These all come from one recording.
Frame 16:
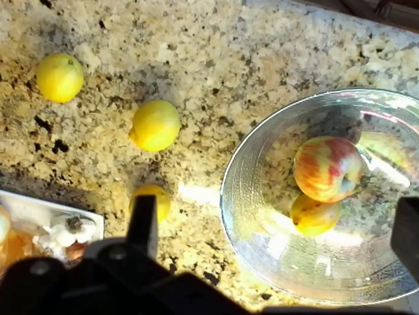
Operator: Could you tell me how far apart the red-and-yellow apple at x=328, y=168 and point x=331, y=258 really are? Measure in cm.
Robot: 17.8
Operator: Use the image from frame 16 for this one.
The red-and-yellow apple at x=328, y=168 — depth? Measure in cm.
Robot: 51.0
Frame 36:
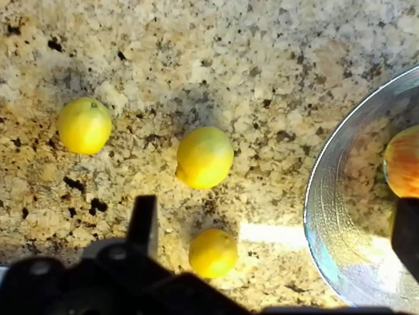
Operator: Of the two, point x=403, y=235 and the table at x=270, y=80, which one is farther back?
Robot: table at x=270, y=80
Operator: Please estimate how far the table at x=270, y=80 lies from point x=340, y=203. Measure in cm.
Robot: 15.3
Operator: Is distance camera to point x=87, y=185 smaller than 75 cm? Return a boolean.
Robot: true
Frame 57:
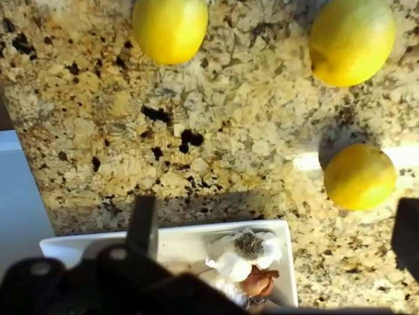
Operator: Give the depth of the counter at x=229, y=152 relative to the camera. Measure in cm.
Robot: 43.2
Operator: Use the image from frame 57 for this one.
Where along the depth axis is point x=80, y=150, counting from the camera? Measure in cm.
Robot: 44.7
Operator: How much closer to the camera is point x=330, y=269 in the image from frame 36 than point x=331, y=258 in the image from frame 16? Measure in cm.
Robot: 17.7
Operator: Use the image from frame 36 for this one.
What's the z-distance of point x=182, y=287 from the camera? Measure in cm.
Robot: 9.3
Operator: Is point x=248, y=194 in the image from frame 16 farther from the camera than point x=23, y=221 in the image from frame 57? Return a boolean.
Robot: false
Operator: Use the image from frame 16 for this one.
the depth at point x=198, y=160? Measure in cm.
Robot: 62.6
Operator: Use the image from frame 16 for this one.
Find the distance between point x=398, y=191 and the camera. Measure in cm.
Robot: 59.7
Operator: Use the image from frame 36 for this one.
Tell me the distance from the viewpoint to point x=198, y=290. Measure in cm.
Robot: 9.2
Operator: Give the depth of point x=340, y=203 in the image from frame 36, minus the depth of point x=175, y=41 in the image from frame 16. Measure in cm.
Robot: -8.2
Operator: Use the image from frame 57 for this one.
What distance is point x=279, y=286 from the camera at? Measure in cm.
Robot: 47.7
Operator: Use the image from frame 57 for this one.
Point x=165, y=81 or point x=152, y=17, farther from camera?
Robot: point x=165, y=81
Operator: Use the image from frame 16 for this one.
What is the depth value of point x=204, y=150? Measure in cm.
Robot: 61.9
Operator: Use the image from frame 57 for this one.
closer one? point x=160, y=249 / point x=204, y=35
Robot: point x=204, y=35
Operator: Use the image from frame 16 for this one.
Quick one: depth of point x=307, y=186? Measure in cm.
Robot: 52.8
